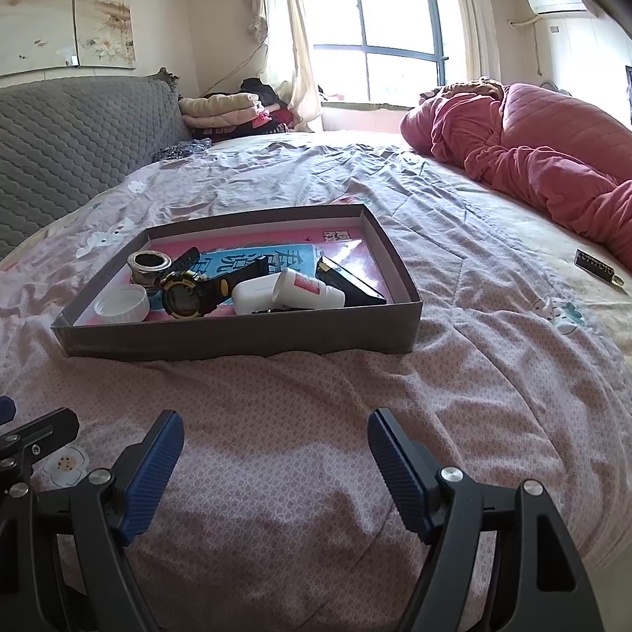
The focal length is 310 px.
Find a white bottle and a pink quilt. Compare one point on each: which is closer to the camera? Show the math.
White bottle: at (296, 291), depth: about 20.1 cm
Pink quilt: at (484, 135), depth: about 58.6 cm
Compare the depths: 20.1 < 58.6
Closer: white bottle
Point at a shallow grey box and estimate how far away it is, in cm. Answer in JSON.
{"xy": [384, 328], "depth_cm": 19.5}
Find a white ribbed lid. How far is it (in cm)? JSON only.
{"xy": [124, 304], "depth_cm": 24.0}
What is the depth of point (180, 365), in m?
0.220
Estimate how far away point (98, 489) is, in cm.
6.5
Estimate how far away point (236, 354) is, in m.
0.217
